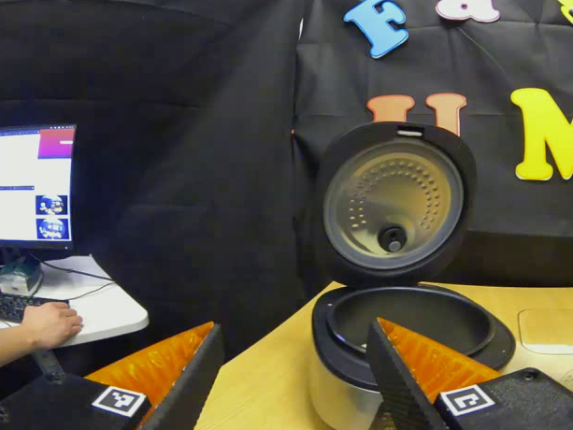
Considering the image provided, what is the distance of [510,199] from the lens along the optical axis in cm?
62.1

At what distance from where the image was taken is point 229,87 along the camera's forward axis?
0.86 m

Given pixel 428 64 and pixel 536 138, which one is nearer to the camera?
pixel 536 138

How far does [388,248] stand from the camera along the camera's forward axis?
1.266 feet

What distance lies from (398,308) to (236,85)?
34.02 inches

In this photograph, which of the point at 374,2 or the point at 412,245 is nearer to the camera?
the point at 412,245

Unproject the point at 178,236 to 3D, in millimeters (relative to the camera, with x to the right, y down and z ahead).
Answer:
(-323, 73, 839)

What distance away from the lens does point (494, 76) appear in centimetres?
59.5

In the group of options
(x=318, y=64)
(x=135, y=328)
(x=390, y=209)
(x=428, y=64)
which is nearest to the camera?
(x=390, y=209)

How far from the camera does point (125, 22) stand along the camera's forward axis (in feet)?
1.86

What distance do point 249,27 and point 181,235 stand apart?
2.736 feet

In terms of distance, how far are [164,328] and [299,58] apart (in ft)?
3.91

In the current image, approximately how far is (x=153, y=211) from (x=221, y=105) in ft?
1.39

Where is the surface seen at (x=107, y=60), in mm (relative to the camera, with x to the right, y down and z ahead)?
(-487, -458, 582)

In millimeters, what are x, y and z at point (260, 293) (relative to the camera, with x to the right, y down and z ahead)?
(-93, 310, 1001)

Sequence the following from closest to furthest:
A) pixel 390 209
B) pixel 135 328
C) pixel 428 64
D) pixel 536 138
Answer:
1. pixel 390 209
2. pixel 135 328
3. pixel 536 138
4. pixel 428 64

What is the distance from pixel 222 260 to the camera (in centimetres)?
91.9

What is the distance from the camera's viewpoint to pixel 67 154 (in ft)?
1.51

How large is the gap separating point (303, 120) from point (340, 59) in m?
0.30

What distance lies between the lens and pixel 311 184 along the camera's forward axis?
0.99 m

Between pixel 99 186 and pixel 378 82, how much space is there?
0.93m

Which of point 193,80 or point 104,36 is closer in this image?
point 104,36

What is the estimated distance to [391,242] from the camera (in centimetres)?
38.5
